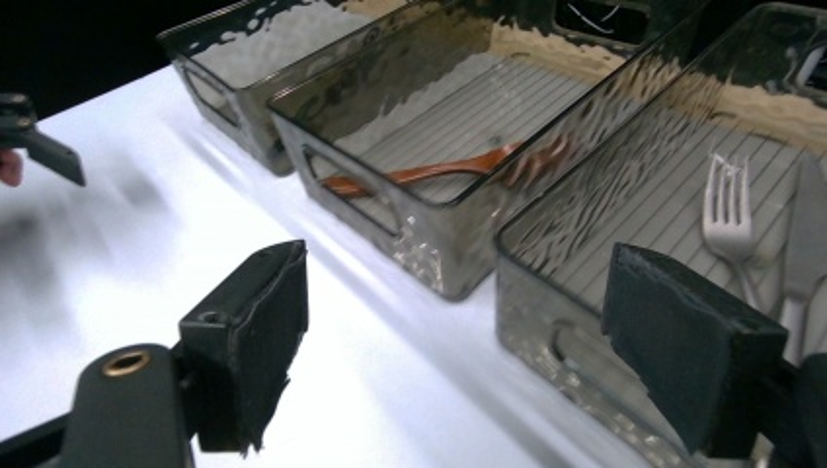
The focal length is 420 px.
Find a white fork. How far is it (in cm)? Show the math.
Pixel: (732, 219)
Endpoints: (705, 235), (752, 231)
Span in pixels = sqrt((752 - 705)^2 + (235 - 231)^2) = 47 px
Physical span: about 2.5 cm
Distance = focal length * physical span / span in pixels = 420 * 2.5 / 47 = 22.3 cm
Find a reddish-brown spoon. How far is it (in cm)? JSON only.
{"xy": [439, 170], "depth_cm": 29.6}
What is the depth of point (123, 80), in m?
0.539
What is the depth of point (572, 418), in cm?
18.6
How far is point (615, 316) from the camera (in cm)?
9.5
